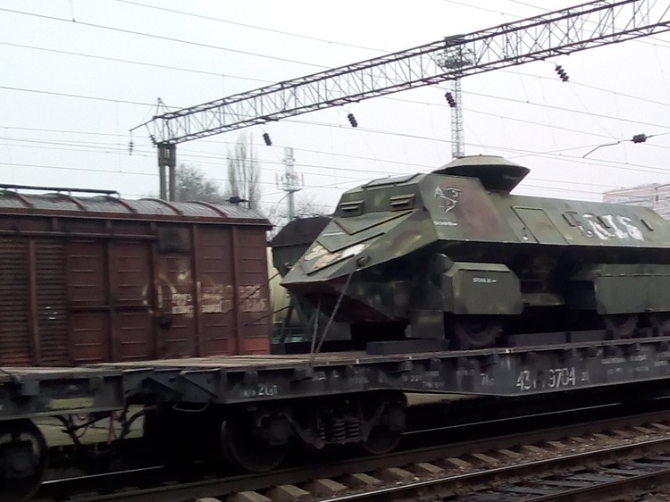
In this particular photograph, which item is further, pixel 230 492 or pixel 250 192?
pixel 250 192

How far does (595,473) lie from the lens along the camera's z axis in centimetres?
967

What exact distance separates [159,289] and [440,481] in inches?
267

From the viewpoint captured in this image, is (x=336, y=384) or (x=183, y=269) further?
(x=183, y=269)

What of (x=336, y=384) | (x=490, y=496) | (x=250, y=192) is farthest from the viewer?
(x=250, y=192)

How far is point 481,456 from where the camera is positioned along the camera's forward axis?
11.0 meters

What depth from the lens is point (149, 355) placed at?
14.8 m

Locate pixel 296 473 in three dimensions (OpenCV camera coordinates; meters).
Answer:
(-0.38, 2.20, 10.23)

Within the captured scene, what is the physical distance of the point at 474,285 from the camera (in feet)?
38.7

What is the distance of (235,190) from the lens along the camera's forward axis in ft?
130

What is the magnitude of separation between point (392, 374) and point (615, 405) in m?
5.86

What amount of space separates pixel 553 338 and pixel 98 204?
640cm

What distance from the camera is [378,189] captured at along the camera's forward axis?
12.7 m

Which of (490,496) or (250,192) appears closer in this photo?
(490,496)

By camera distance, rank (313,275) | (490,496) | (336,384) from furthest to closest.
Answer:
1. (313,275)
2. (336,384)
3. (490,496)

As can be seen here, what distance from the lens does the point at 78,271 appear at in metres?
14.1

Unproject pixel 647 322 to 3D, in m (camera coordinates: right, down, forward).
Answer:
(4.39, 1.01, 14.23)

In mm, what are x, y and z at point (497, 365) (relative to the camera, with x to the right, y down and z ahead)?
(1853, 1314, 11710)

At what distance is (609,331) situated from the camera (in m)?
13.6

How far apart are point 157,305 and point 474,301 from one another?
508 centimetres

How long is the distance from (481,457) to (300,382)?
2.26 metres

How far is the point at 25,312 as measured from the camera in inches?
536

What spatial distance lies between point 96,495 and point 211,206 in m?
6.65
